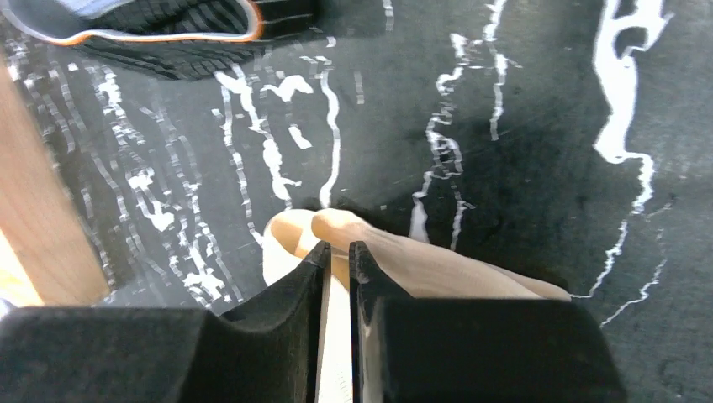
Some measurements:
[request] How distant is point (158,75) from point (133,27) in cm? Just the number.
[reply] 5.1
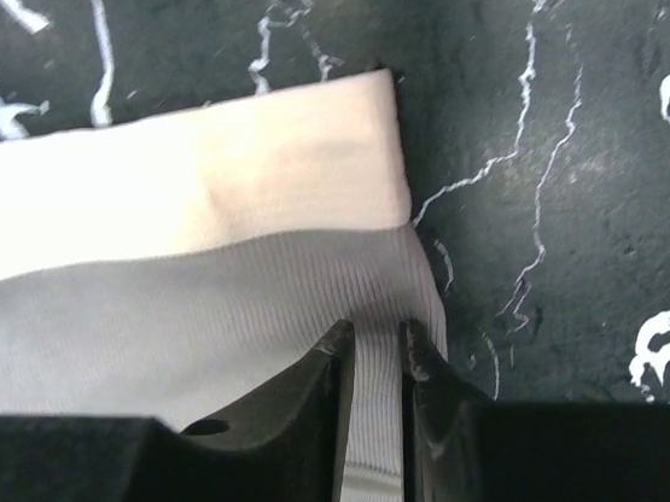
[request] How distant is point (76,225) from point (394,7) in cm? Just the number.
[reply] 10.3
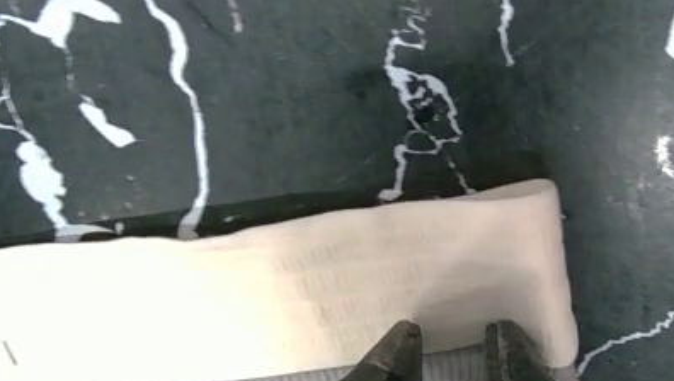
[request] How distant is point (307,341) from point (285,335) in cm? Just the number.
[reply] 0.5
